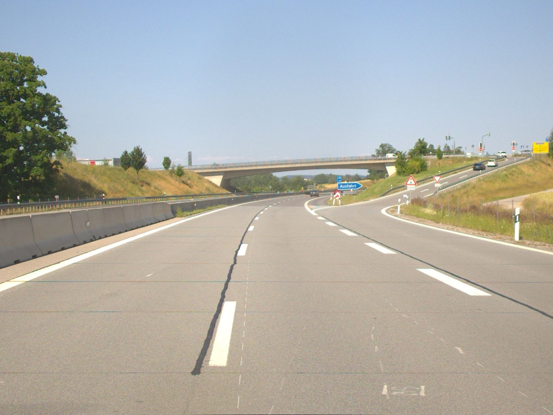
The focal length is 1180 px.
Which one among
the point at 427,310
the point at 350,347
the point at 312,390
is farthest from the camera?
the point at 427,310

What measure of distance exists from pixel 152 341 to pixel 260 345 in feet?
3.67

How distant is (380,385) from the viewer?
30.5 feet

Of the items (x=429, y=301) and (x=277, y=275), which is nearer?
(x=429, y=301)

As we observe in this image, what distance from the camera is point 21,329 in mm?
12828

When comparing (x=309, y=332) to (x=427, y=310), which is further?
(x=427, y=310)

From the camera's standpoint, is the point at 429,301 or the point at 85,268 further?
the point at 85,268

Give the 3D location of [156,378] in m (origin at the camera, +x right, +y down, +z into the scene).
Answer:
(-0.98, 1.39, 9.65)

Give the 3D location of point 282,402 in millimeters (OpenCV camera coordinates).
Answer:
(41, 1376, 8430)

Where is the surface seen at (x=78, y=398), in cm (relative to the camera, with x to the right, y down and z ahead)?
(-144, 138, 862)

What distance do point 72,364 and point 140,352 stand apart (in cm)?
91

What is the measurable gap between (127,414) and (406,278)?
42.3 feet

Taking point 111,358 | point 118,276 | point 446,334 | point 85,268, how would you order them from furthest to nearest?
point 85,268 > point 118,276 > point 446,334 > point 111,358

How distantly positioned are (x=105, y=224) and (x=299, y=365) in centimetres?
2946

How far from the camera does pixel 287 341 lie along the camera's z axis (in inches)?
470

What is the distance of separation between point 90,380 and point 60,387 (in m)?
0.43

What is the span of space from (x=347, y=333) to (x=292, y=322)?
1.21 meters

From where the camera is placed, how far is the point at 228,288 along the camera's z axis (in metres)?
18.2

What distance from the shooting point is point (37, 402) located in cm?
848

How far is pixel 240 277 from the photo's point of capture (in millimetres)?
20683

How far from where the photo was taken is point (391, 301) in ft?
53.8

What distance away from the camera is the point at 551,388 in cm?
925

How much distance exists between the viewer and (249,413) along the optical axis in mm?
8158
